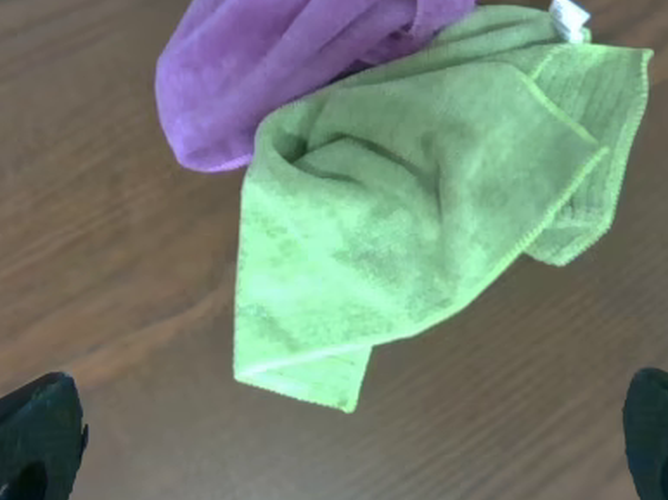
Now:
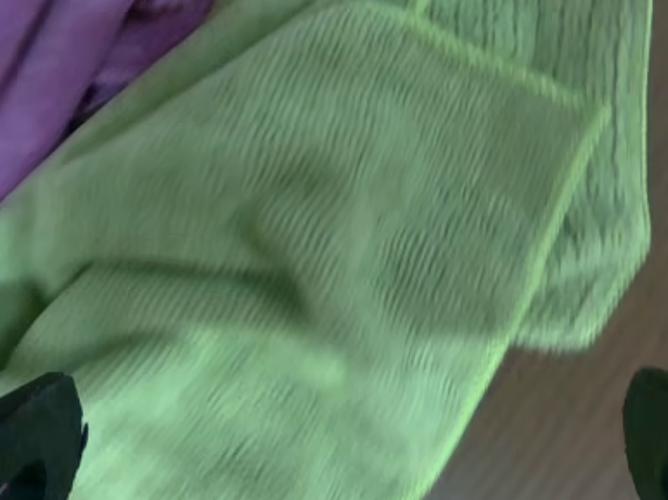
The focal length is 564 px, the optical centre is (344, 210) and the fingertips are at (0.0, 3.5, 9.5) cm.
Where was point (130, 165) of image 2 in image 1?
[389, 95]
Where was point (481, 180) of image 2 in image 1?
[536, 167]
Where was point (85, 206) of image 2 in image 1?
[358, 107]
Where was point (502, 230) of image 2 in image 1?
[539, 193]
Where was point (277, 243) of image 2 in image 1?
[437, 154]
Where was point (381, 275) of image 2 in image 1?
[476, 189]
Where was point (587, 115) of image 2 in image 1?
[597, 148]
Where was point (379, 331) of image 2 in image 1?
[467, 215]
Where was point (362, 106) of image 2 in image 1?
[493, 111]
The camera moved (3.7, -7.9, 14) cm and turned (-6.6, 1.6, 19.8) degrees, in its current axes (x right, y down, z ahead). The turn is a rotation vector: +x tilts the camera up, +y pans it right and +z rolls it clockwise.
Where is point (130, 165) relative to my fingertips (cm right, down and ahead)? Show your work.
Match in image 1: (389, 95)
Lens distortion: small
Corrected for the turn = (389, 95) rotated by (6.6, -1.6, -19.8) degrees = (320, 21)
Parallax in x = 320 - 130 = 190 px
Pixels from centre = 320 - 344 = -24 px
Depth = (focal length * move right - pixels from centre * move ahead) / parallax = (564 * 3.7 - (-24) * 14) / 190 = (2086.8 - (-336)) / 190 = 2422.8 / 190 = 12.8 cm
Right of the camera = (x - centre x) * depth / focal length = (130 - 344) * 12.8 / 564 = -4.9 cm
Down from the camera = (y - centre y) * depth / focal length = (165 - 210) * 12.8 / 564 = -1.0 cm
From the fingertips = (right, down, depth) - fingertips = (-4.9, -1.0, 12.8) - (0.0, 3.5, 9.5) = (-4.9, -4.5, 3.3) cm
Is that point where the fingertips would close? no
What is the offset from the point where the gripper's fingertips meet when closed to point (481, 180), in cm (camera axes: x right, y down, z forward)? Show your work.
Match in image 1: (536, 167)
Lens distortion: small
Corrected for the turn = (536, 167) rotated by (6.6, -1.6, -19.8) degrees = (486, 42)
Parallax in y = 42 - 180 = -138 px
Pixels from centre = 42 - 210 = -168 px
Depth = (focal length * move down - pixels from centre * move ahead) / parallax = (564 * (-7.9) - (-168) * 14) / (-138) = (-4455.6 - (-2352)) / (-138) = -2103.6 / (-138) = 15.2 cm
Right of the camera = (x - centre x) * depth / focal length = (481 - 344) * 15.2 / 564 = 3.7 cm
Down from the camera = (y - centre y) * depth / focal length = (180 - 210) * 15.2 / 564 = -0.8 cm
From the fingertips = (right, down, depth) - fingertips = (3.7, -0.8, 15.2) - (0.0, 3.5, 9.5) = (3.7, -4.3, 5.7) cm
Is that point where the fingertips would close? no
